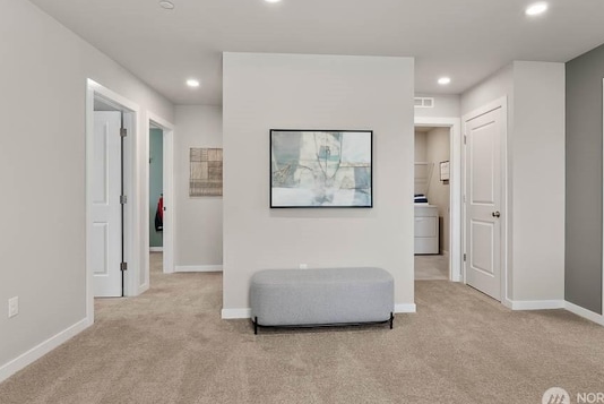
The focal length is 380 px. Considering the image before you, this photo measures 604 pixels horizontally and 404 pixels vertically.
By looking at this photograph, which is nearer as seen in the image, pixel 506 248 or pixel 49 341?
pixel 49 341

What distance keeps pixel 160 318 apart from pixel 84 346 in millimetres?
710

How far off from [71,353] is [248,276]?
1394 mm

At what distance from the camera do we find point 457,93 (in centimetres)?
479

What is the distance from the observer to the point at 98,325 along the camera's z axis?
341cm

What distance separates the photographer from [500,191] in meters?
3.90

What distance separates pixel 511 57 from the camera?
11.5 feet

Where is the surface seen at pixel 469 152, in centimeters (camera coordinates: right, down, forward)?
(205, -61, 457)

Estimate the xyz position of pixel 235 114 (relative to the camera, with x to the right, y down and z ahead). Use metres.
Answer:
(-0.59, -0.79, 3.47)

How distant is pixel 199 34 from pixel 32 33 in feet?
3.67

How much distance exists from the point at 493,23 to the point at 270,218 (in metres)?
2.40

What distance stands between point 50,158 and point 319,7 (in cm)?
221

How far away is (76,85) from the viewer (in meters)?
3.17

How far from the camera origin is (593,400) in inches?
80.6

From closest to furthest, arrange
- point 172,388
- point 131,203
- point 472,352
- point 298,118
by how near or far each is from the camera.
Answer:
1. point 172,388
2. point 472,352
3. point 298,118
4. point 131,203

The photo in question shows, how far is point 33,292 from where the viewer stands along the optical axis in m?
2.70

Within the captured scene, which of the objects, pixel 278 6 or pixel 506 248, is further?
pixel 506 248

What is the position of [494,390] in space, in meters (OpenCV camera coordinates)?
(1.10, 1.07, 2.16)

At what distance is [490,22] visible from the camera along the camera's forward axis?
110 inches

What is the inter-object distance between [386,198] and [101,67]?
2.88 metres

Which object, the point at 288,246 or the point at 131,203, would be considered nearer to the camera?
the point at 288,246

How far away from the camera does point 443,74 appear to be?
13.2ft

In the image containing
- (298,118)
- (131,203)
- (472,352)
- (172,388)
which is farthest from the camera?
(131,203)
